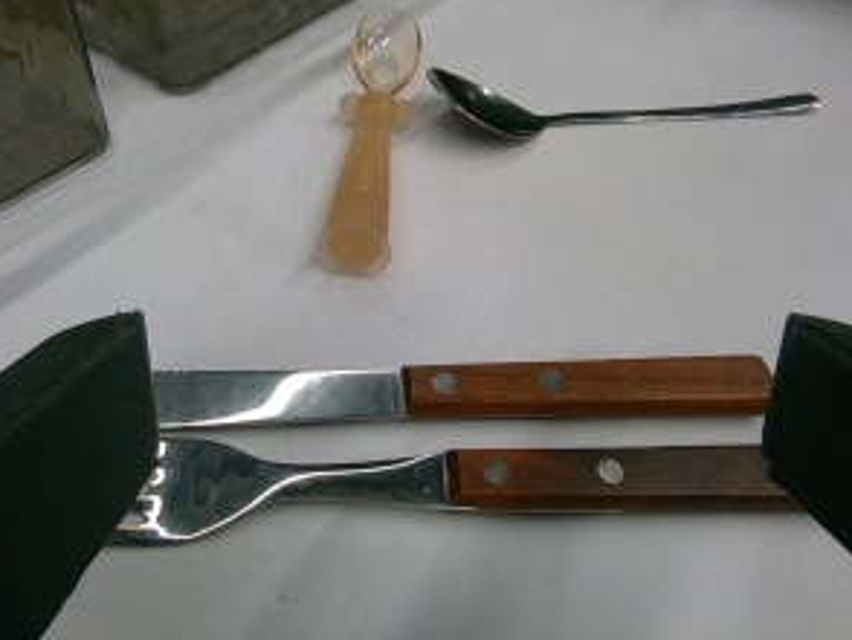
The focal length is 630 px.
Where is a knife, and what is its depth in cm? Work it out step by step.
Position in the image: (717, 386)
Endpoints: (460, 365), (461, 417)
Span in pixels = sqrt((461 - 460)^2 + (417 - 365)^2) = 52 px
Physical span ≈ 1.3 cm
Depth = focal length * physical span / span in pixels = 630 * 1.3 / 52 = 15.8 cm
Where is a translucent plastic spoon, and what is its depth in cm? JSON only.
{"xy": [355, 244], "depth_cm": 18.2}
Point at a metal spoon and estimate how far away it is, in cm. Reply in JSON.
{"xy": [482, 105], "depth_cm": 23.2}
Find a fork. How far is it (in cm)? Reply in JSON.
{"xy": [213, 485], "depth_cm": 13.9}
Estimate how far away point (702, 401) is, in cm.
16.0
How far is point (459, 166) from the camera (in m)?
0.225
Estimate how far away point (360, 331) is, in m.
0.174
